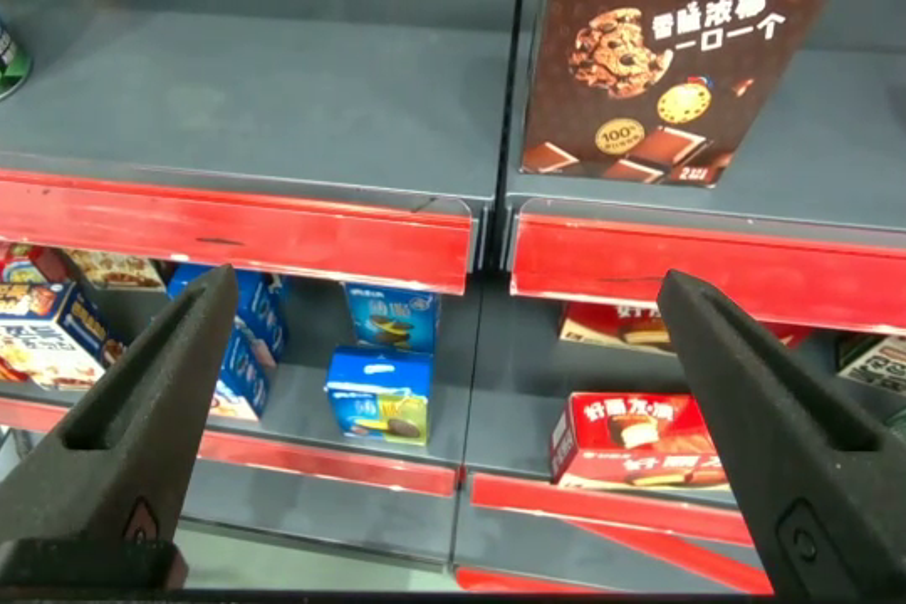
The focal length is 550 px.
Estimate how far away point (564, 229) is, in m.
0.255
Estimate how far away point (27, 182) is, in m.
0.288
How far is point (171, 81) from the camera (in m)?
0.327
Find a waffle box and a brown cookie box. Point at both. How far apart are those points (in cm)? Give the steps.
Waffle box: at (37, 324), depth ≈ 52.3 cm
Brown cookie box: at (735, 52), depth ≈ 19.9 cm
Difference in the image plane ≈ 48.9 cm
Depth difference = 52.3 − 19.9 = 32.4 cm
Distance = √(difference in the image plane² + depth difference²) = √(48.9² + 32.4²) = 58.7 cm
